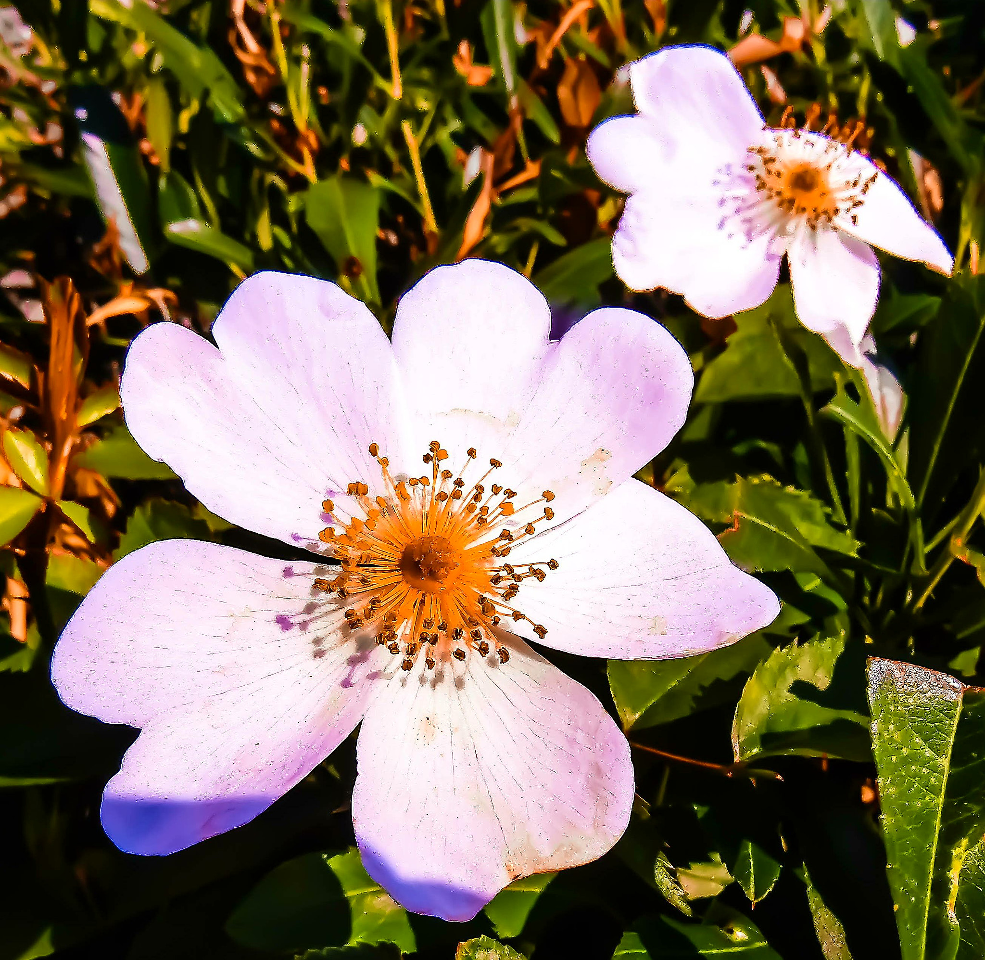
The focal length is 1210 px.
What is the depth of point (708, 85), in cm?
11.8
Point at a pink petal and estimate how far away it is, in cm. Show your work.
Position in the image: (208, 685)
Edge pixels: (122, 848), (276, 561)
Apparent span = √((276 − 122)² + (848 − 561)²) = 326 px
Real span ≈ 2.3 cm
Depth = focal length × real span / apparent span = 1210 × 2.3 / 326 = 8.5 cm
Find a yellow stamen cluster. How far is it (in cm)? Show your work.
Position in the image: (434, 559)
Edge pixels: (315, 588), (551, 518)
Apparent span = √((551 − 315)² + (588 − 518)²) = 246 px
Real span ≈ 1.9 cm
Depth = focal length × real span / apparent span = 1210 × 1.9 / 246 = 9.3 cm
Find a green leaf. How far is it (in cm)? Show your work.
Position in the image: (677, 680)
Edge pixels: (616, 704), (771, 646)
Apparent span = √((771 − 616)² + (704 − 646)²) = 165 px
Real span ≈ 1.3 cm
Depth = focal length × real span / apparent span = 1210 × 1.3 / 165 = 9.5 cm
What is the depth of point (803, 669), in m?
0.094
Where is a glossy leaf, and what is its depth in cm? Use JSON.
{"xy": [795, 712], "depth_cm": 9.2}
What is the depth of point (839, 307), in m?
0.115
